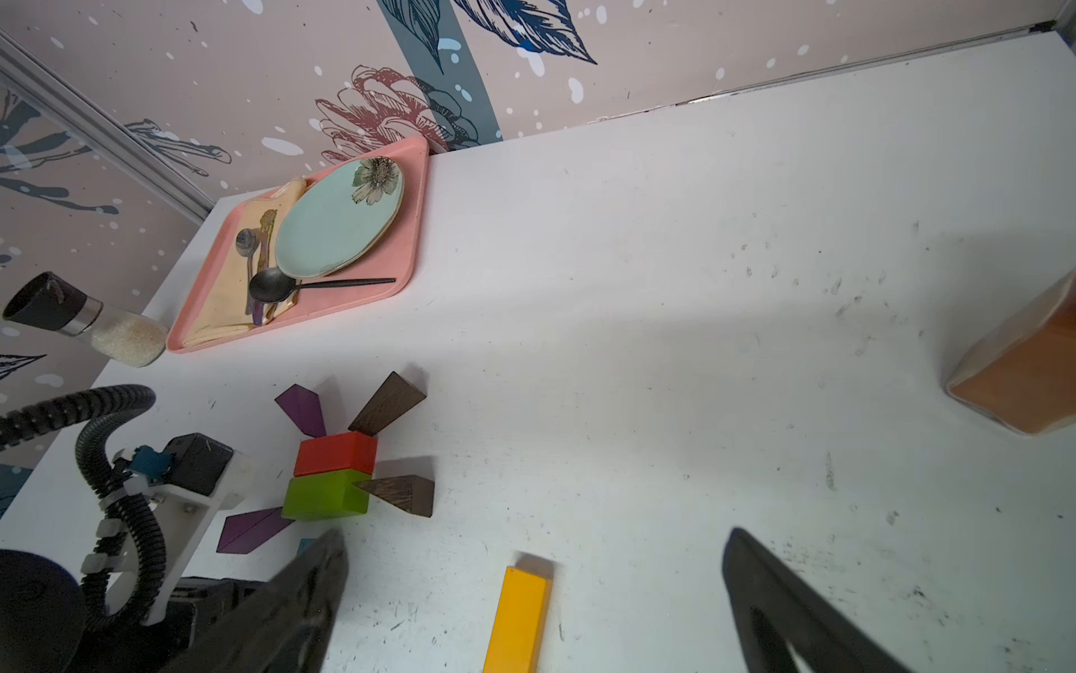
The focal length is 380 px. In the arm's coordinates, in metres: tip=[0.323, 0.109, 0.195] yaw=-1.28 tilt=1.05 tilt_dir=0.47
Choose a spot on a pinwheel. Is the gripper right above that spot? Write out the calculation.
Pinwheel: pixel (334, 474)
Spot straight below the gripper: (618, 573)
Gap right in the image ≈ -0.221 m
Gap up in the image ≈ 0.064 m
Image right, in the arm's axes = (cos(yaw), sin(yaw)) = (cos(-1.28), sin(-1.28)) = (0.287, -0.958)
Image up, in the arm's axes = (-sin(yaw), cos(yaw)) = (0.958, 0.287)
Move = gap right · image right + gap up · image up = -0.221 · (0.287, -0.958) + 0.064 · (0.958, 0.287) = (-0.002, 0.230) m
Goal = tip + move = (0.323, 0.109) + (-0.002, 0.230) = (0.321, 0.339) m
Length of the move = √((-0.002)² + 0.230²) = 0.230 m
Lined up (within 0.02 m)? 0.230 ≥ 0.02, so no
